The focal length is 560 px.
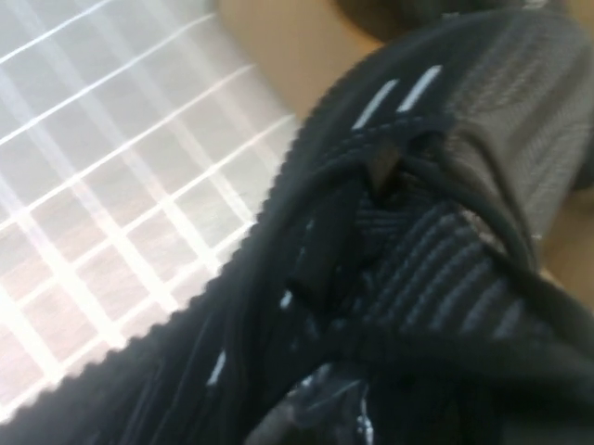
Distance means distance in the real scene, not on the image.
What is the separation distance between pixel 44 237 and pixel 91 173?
0.052 m

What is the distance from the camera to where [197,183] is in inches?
15.65

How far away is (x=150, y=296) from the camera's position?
376 mm

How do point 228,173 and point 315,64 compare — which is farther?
point 228,173

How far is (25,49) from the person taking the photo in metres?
0.389

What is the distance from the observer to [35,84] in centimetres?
38.6

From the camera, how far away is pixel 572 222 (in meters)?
0.447

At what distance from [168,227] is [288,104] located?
12.7cm

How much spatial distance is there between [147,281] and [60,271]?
5.5 cm

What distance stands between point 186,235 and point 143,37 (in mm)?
149

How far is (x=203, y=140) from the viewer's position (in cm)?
40.5

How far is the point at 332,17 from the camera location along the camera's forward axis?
299 millimetres

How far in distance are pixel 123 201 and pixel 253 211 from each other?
3.54 inches

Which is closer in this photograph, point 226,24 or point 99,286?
point 99,286

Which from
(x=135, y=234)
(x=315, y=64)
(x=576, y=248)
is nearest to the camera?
(x=315, y=64)

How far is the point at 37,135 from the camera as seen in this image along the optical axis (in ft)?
1.247

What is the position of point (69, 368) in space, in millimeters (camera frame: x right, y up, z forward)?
(-139, -89, 356)

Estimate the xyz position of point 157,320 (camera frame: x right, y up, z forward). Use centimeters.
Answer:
(-8.8, -6.1, 37.4)

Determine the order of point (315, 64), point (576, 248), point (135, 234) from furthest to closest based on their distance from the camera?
point (576, 248) > point (135, 234) > point (315, 64)

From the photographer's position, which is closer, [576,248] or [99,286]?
[99,286]

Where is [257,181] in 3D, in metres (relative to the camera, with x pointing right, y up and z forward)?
(-0.023, 0.035, 0.408)

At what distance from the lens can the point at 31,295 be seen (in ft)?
1.181

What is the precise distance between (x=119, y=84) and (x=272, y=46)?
11.3cm
